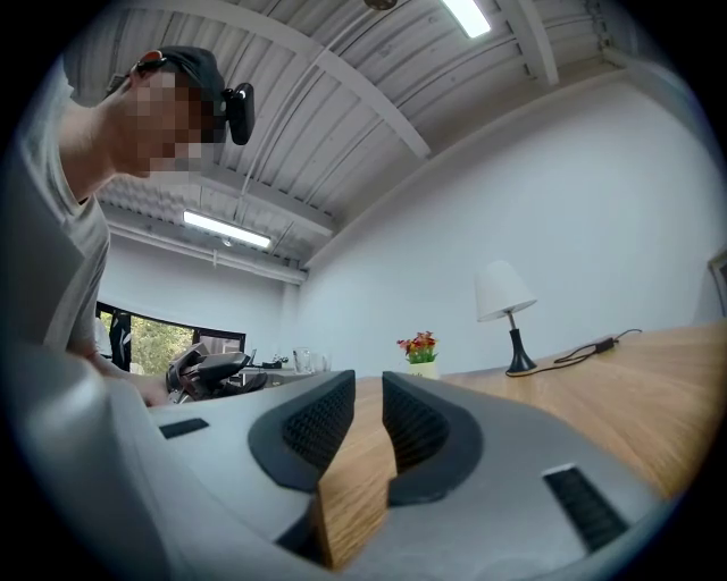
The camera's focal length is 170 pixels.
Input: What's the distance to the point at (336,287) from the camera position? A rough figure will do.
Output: 237 cm
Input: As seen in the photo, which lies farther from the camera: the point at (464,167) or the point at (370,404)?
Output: The point at (464,167)
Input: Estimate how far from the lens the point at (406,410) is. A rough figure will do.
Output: 8 cm
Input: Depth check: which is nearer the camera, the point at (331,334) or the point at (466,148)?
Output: The point at (466,148)
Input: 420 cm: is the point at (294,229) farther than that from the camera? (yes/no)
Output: No
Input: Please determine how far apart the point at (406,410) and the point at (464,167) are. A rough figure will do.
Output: 190 cm
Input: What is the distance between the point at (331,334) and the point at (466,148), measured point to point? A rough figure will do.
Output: 268 cm
